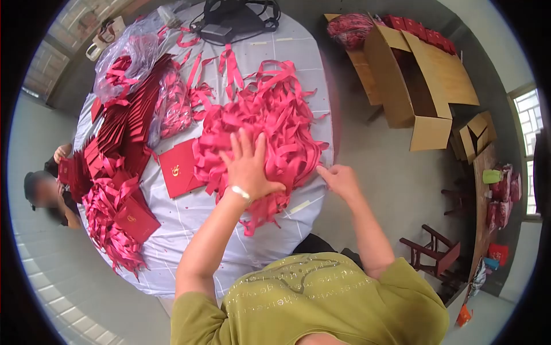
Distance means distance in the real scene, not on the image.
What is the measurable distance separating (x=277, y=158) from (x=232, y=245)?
270mm

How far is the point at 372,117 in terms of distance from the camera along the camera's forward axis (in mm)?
1304

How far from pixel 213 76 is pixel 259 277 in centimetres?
56.5

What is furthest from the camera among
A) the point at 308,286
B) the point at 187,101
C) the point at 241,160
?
the point at 187,101

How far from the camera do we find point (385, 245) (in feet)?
1.10

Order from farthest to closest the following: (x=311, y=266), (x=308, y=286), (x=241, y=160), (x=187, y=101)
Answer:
(x=187, y=101)
(x=241, y=160)
(x=311, y=266)
(x=308, y=286)

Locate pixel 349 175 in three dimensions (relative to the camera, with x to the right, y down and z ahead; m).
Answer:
(0.168, 0.002, 0.402)

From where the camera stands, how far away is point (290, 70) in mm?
460

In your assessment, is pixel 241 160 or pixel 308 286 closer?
pixel 308 286

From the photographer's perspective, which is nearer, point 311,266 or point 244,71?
point 311,266

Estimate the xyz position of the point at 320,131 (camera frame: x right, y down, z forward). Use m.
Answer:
(0.113, -0.118, 0.474)

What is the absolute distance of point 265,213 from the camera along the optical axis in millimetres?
419

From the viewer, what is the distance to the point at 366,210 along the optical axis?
1.182ft

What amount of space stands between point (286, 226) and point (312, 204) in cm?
9.3

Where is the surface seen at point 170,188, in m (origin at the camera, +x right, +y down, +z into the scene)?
(-0.324, 0.042, 0.451)

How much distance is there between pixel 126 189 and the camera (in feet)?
1.25

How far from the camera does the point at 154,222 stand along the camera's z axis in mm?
447

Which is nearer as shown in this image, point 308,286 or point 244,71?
point 308,286

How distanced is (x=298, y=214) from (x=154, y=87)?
0.59 meters

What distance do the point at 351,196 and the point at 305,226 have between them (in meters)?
0.16

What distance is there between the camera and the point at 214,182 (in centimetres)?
39.3

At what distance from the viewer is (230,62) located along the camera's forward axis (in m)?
0.49

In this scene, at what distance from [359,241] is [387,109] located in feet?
2.66
